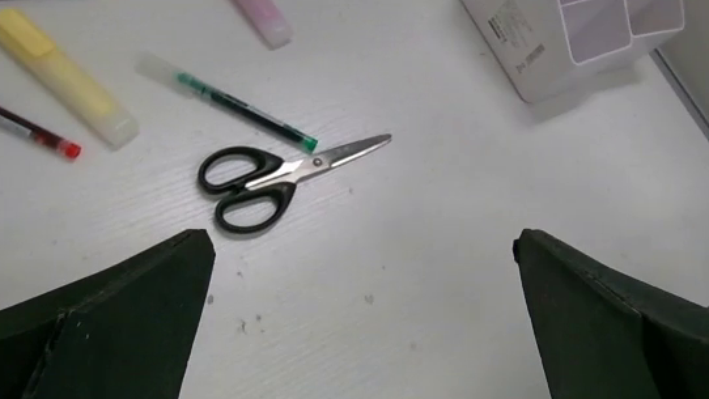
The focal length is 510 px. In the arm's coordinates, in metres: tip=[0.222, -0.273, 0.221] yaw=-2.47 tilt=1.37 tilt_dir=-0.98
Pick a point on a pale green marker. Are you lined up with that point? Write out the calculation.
Pale green marker: pixel (152, 66)
Where the gripper would land if lowered vertically: (256, 348)
Error right in the image ≈ -0.097 m
Error up in the image ≈ 0.193 m
Image right, in the arm's axes = (cos(yaw), sin(yaw)) = (cos(-2.47), sin(-2.47)) = (-0.783, -0.622)
Image up, in the arm's axes = (-sin(yaw), cos(yaw)) = (0.622, -0.783)
Move = error right * image right + error up * image up = -0.097 * (-0.783, -0.622) + 0.193 * (0.622, -0.783) = (0.196, -0.091) m
Target = tip + move = (0.222, -0.273) + (0.196, -0.091) = (0.418, -0.364) m
Distance to move = sqrt(0.196^2 + (-0.091)^2) = 0.216 m
Lined up (within 0.02 m)? 0.216 >= 0.02, so no
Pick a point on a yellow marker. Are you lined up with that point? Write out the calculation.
Yellow marker: pixel (9, 26)
Where the gripper would land if lowered vertically: (256, 348)
Error right in the image ≈ -0.183 m
Error up in the image ≈ 0.190 m
Image right, in the arm's axes = (cos(yaw), sin(yaw)) = (cos(-2.47), sin(-2.47)) = (-0.783, -0.622)
Image up, in the arm's axes = (-sin(yaw), cos(yaw)) = (0.622, -0.783)
Move = error right * image right + error up * image up = -0.183 * (-0.783, -0.622) + 0.190 * (0.622, -0.783) = (0.261, -0.035) m
Target = tip + move = (0.222, -0.273) + (0.261, -0.035) = (0.483, -0.308) m
Distance to move = sqrt(0.261^2 + (-0.035)^2) = 0.263 m
Lined up (within 0.02 m)? 0.263 >= 0.02, so no
